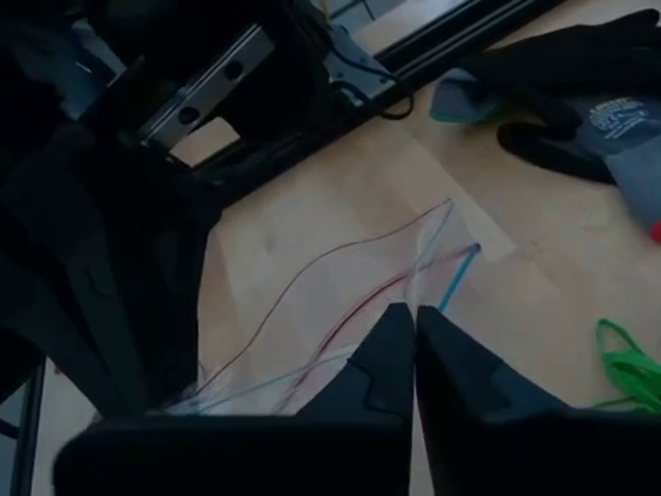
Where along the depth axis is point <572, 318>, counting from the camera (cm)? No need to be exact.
About 26 cm
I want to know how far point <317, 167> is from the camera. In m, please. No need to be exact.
About 0.46 m
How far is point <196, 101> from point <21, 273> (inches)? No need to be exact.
About 3 in
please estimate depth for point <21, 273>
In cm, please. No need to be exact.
About 12 cm
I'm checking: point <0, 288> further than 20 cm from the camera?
No
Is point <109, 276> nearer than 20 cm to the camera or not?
Yes
